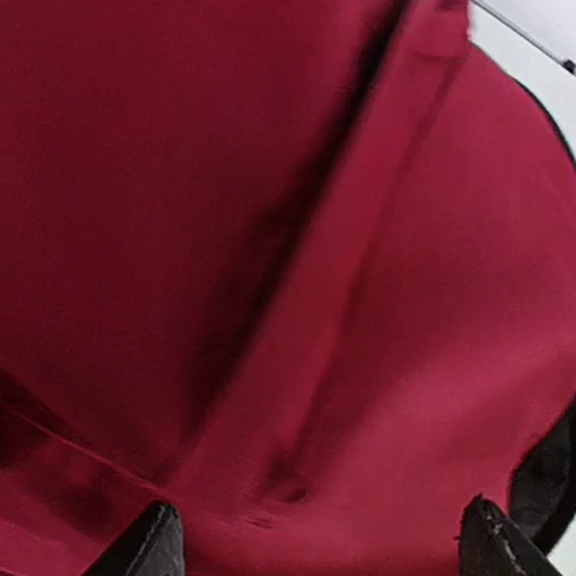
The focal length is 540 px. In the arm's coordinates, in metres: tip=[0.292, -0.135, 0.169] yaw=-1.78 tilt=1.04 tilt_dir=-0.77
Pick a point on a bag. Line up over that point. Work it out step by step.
Bag: pixel (206, 231)
Going straight down, the gripper lands at: (74, 468)
Gap right in the picture ~ 0.000 m
Gap up in the picture ~ 0.078 m
Picture right, in the arm's axes = (cos(yaw), sin(yaw)) = (cos(-1.78), sin(-1.78)) = (-0.208, -0.978)
Picture up, in the arm's axes = (-sin(yaw), cos(yaw)) = (0.978, -0.208)
Move = gap right * picture right + gap up * picture up = 0.000 * (-0.208, -0.978) + 0.078 * (0.978, -0.208) = (0.076, -0.016) m
New position = tip + move = (0.292, -0.135) + (0.076, -0.016) = (0.368, -0.151) m
Distance to move = sqrt(0.076**2 + (-0.016)**2) = 0.078 m
Already lined up (within 0.02 m)? 0.078 >= 0.02, so no
